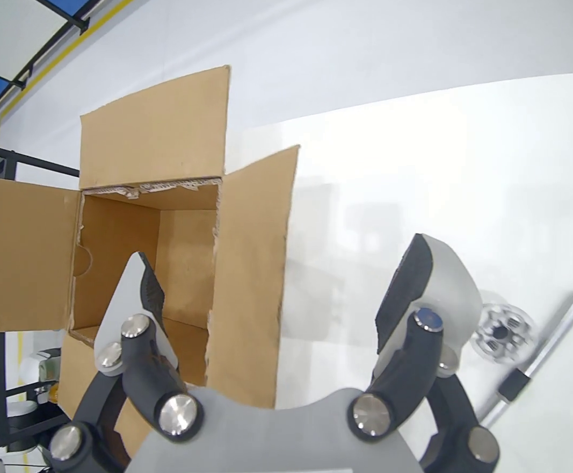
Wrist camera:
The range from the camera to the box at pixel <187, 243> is 48.6 centimeters.
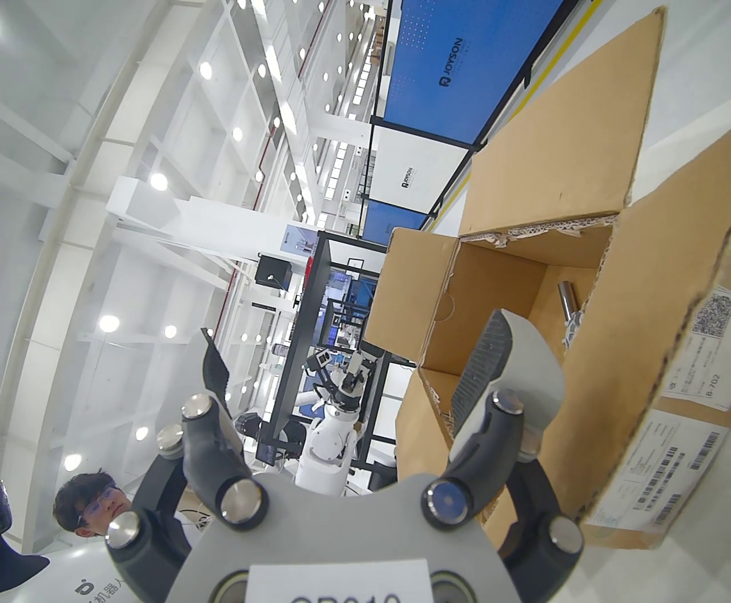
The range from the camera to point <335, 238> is 105.0 centimeters.
